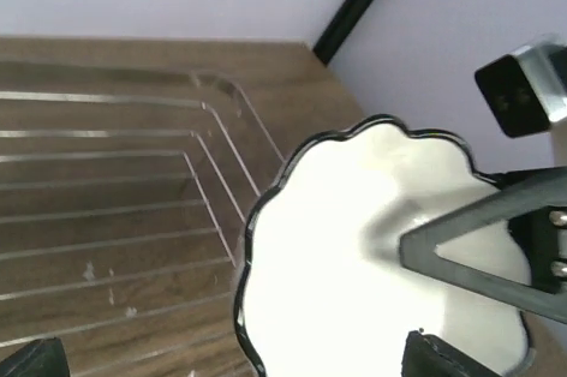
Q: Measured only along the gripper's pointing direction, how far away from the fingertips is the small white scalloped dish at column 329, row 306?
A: About 99 millimeters.
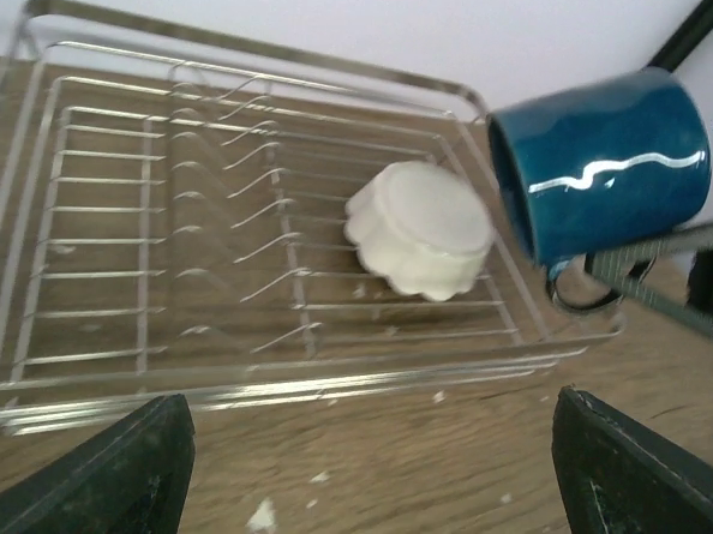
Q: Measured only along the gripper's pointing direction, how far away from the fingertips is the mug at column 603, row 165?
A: About 140 millimeters.
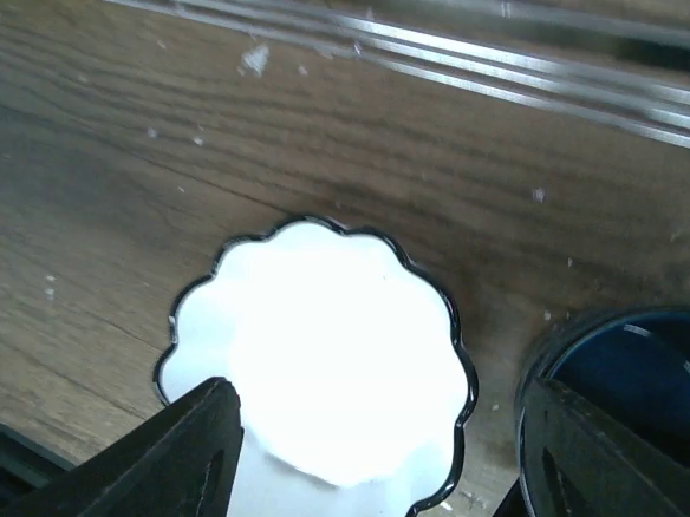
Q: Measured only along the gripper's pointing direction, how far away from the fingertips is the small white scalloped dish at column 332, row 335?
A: About 119 millimeters.
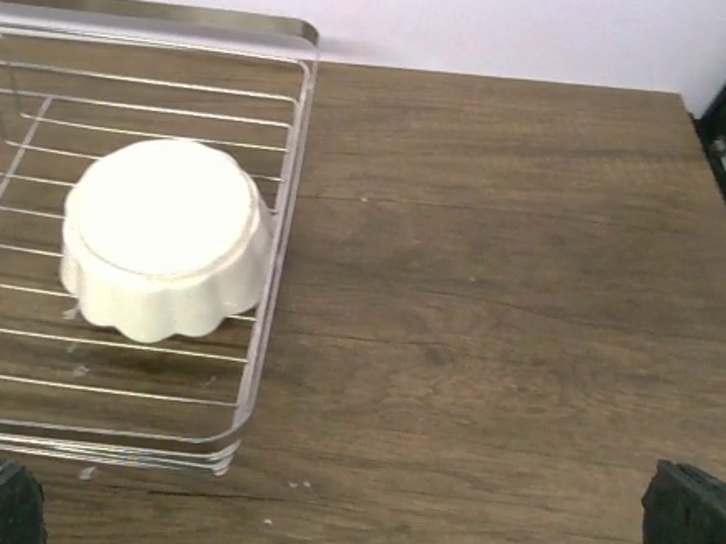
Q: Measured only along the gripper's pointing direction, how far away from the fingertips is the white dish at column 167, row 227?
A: About 283 millimeters.
